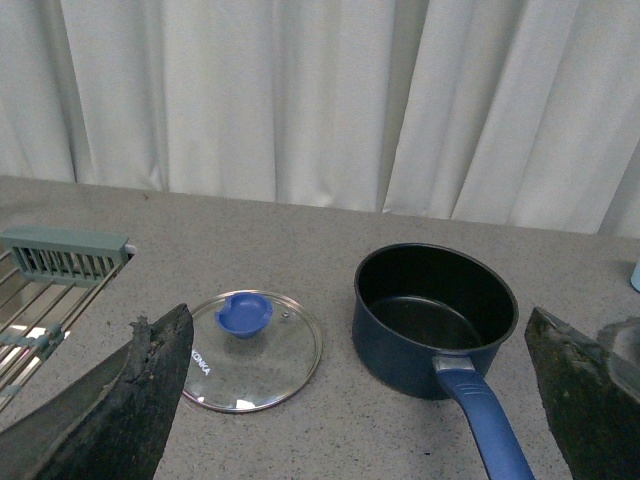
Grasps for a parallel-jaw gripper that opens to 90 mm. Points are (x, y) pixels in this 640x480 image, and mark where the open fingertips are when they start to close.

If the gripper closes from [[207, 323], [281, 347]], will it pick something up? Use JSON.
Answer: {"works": true}

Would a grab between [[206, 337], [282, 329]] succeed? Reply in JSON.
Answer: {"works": true}

